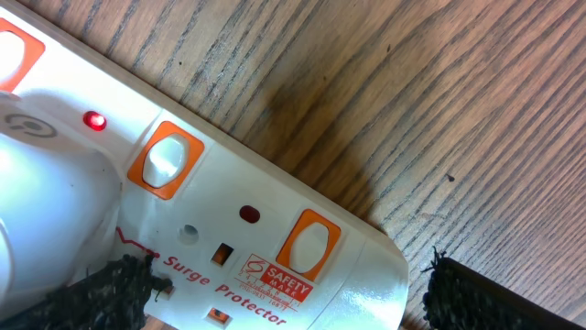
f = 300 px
Operator: To reach the white elongated power strip, which way would the orange-framed switch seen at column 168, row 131 need to slide across the image, right or left?
Robot: right
Operator: one word, left or right: which side of the white elongated power strip is the red light on in the picture?
Robot: left
Operator: Using the red light as the anchor, which vertical direction in the image is the white elongated power strip? Answer up or down.
Robot: down
Operator: quick one: in the image, would the white elongated power strip go down or up to get to the orange-framed switch?
Robot: up
